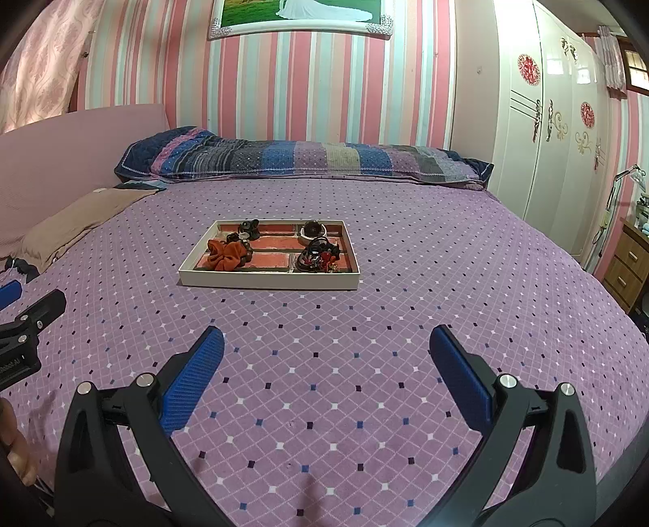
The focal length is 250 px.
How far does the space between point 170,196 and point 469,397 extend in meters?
1.173

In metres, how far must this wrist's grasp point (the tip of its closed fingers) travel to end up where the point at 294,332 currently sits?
0.231

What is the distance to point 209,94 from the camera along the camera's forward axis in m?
1.473

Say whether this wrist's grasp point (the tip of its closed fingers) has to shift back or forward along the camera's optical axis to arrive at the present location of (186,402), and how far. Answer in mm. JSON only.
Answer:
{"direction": "back", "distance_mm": 60}

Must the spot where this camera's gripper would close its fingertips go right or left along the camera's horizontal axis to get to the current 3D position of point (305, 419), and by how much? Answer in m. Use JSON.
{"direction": "left", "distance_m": 0.021}

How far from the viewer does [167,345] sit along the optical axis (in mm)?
294

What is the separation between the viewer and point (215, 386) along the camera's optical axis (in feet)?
0.829

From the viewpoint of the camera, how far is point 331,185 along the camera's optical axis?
42.03 inches

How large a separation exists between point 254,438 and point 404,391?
180 millimetres

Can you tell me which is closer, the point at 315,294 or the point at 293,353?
the point at 293,353

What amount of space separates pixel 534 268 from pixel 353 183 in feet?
2.765

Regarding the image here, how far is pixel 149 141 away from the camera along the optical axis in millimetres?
1202

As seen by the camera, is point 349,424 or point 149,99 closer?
point 349,424

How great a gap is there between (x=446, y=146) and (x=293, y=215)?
1.613 metres

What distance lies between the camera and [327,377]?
281 mm

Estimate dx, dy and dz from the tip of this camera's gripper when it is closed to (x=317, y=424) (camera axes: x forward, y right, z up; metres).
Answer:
(0.096, -0.008, -0.140)

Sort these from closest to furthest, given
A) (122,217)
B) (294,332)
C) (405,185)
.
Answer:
(294,332) → (122,217) → (405,185)

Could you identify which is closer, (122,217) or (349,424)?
(349,424)

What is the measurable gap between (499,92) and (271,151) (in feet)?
4.496

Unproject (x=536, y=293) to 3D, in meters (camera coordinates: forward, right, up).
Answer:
(0.425, 0.497, -0.082)

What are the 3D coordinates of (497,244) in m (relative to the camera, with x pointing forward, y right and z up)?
(0.635, 0.532, 0.042)

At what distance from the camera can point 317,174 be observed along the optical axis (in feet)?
3.830

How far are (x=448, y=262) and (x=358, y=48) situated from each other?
5.578 ft

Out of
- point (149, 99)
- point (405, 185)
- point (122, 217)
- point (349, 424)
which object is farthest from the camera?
point (149, 99)

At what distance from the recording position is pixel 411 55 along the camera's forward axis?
4.319 feet

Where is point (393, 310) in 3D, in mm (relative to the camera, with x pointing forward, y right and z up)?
(398, 115, -86)

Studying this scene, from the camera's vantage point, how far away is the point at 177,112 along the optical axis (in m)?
1.517
